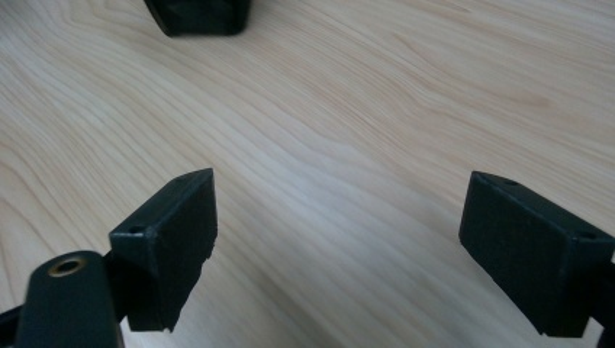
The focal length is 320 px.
**Question:** Pixel (x=608, y=189) — depth (centimetres)?
**Answer:** 13.7 cm

**Question:** distance from camera to pixel (x=570, y=161) (centimetres)?
**Answer:** 14.6 cm

**Question:** Is it pixel (x=440, y=184) or pixel (x=337, y=305) that's farther from the camera?
**Answer:** pixel (x=440, y=184)

**Question:** How far into the scene is pixel (x=218, y=87), counting from the camera (centimetres)?
**Answer:** 18.3 cm

**Question:** How far does pixel (x=235, y=260) lie from the point of view of this shot (centimetres)?
**Answer:** 12.5 cm

**Question:** Tell me the distance between the camera and pixel (x=176, y=206). Give it in centimetres.
**Answer:** 7.1 cm

**Question:** Could you tell me how far apart pixel (x=235, y=260) and pixel (x=176, y=206) really are (centimetres)?
**Answer:** 6.0 cm

**Question:** Estimate the real-world distance between pixel (x=337, y=305) and pixel (x=440, y=184). Give it in centimetres.
**Answer:** 7.0 cm

